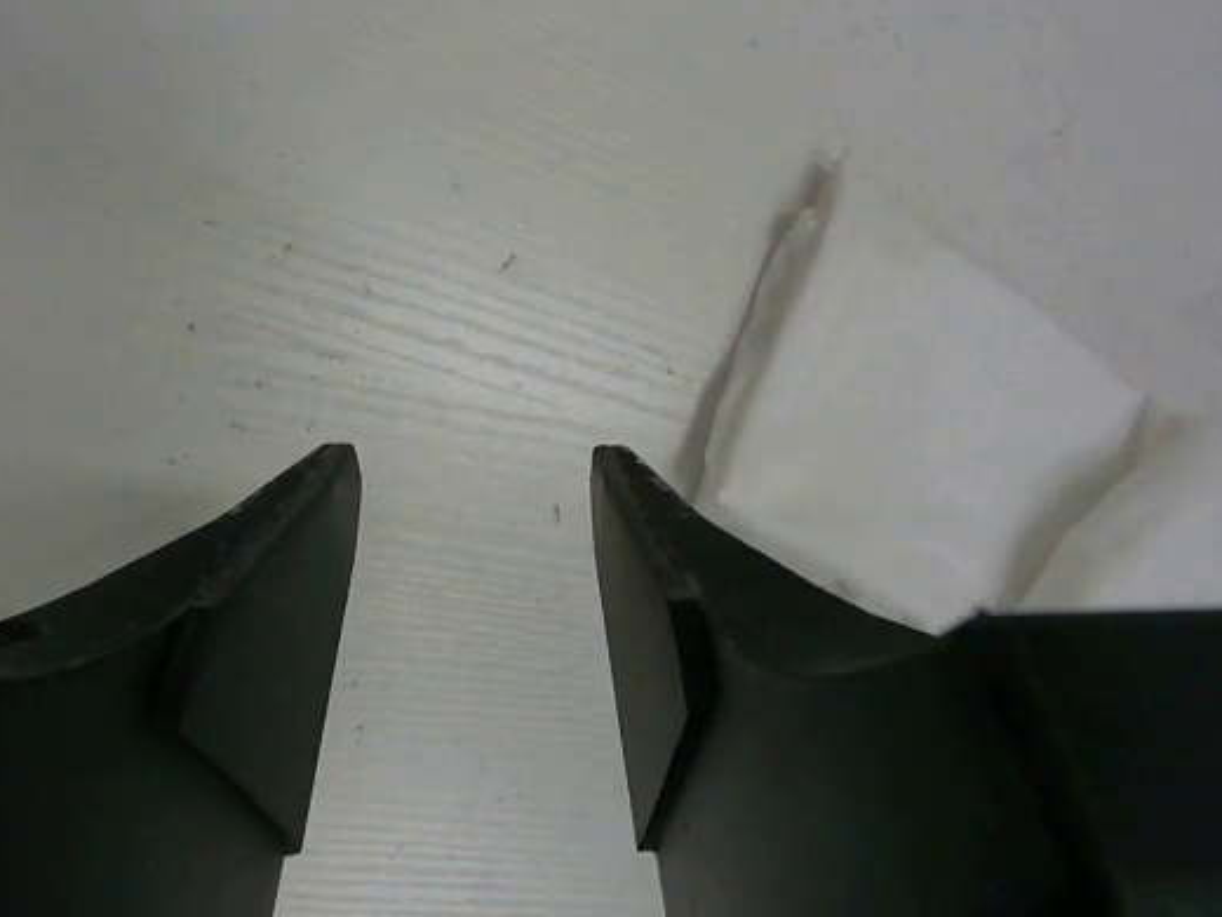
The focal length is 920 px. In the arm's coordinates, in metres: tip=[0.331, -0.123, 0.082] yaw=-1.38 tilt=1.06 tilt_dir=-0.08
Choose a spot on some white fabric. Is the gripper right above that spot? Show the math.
White fabric: pixel (917, 433)
Spot straight below the gripper: (352, 470)
Gap right in the picture: about 0.178 m
Gap up in the picture: about 0.009 m
Picture right, in the arm's axes = (cos(yaw), sin(yaw)) = (cos(-1.38), sin(-1.38)) = (0.190, -0.982)
Picture up, in the arm's axes = (-sin(yaw), cos(yaw)) = (0.982, 0.190)
Move = gap right * picture right + gap up * picture up = 0.178 * (0.190, -0.982) + 0.009 * (0.982, 0.190) = (0.043, -0.173) m
Target = tip + move = (0.331, -0.123) + (0.043, -0.173) = (0.374, -0.296) m
Distance to move = sqrt(0.043^2 + (-0.173)^2) = 0.178 m
Lined up (within 0.02 m)? 0.178 >= 0.02, so no
